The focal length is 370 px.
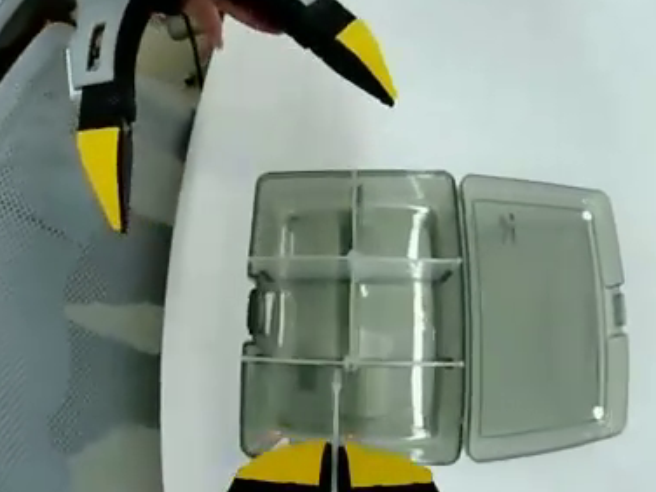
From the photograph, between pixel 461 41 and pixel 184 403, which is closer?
pixel 184 403

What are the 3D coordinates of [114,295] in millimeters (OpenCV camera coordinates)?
(-170, 36, 256)

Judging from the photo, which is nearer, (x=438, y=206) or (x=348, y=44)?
(x=348, y=44)

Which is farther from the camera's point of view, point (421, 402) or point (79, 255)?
point (79, 255)

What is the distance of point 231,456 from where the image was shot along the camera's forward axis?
20.9cm

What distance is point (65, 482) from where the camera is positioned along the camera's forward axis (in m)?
0.167

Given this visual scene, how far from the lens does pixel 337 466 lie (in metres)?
0.095

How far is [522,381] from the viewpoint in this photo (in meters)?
0.179

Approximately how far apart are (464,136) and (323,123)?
108 millimetres

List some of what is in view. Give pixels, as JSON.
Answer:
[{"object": "grey mesh chair", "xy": [39, 377]}]

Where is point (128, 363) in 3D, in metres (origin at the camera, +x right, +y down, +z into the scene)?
(-0.162, 0.092, 0.256)

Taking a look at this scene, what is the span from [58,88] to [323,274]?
23.6cm

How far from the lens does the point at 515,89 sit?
0.876 feet

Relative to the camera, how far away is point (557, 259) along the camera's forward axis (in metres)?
0.198

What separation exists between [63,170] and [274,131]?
0.547ft

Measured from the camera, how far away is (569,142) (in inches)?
9.74

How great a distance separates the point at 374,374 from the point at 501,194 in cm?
13.6

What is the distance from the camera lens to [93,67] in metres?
0.128
